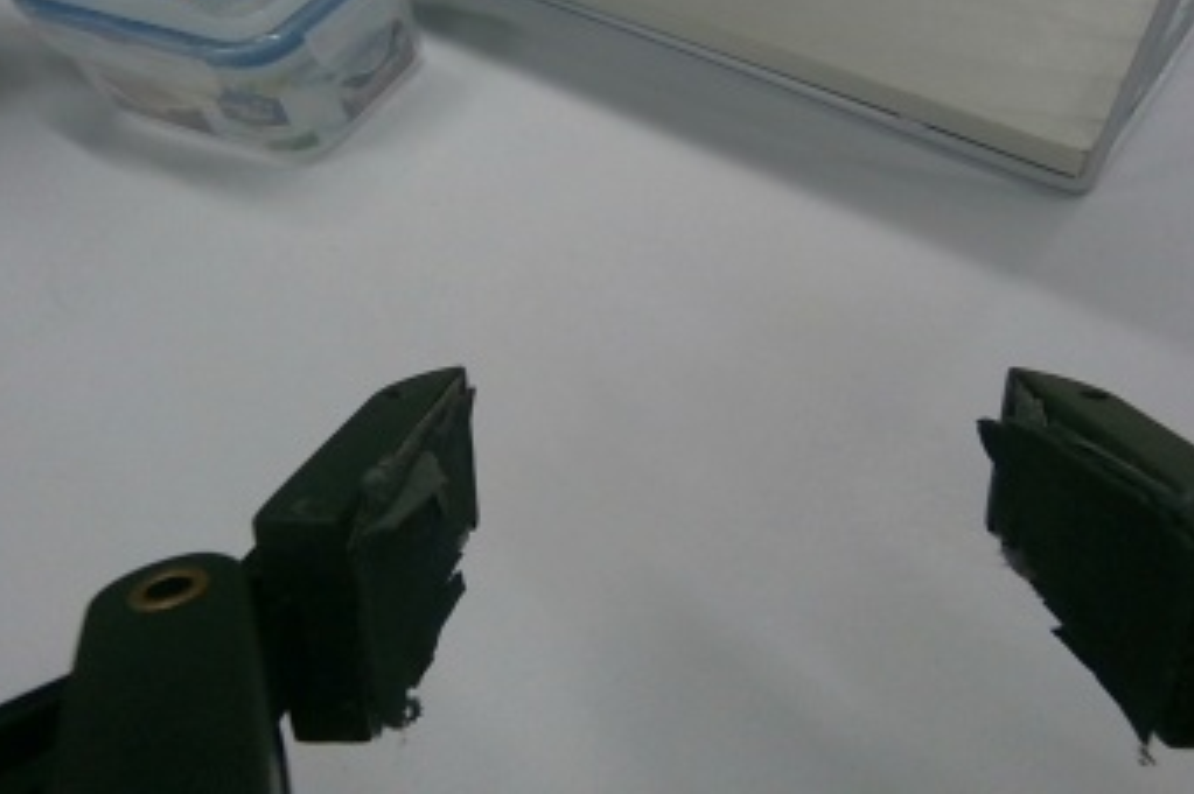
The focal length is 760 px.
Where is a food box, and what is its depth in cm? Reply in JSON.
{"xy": [225, 43], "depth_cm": 24.0}
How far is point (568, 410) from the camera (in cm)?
20.7
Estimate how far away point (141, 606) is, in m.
0.062
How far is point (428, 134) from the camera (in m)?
0.284
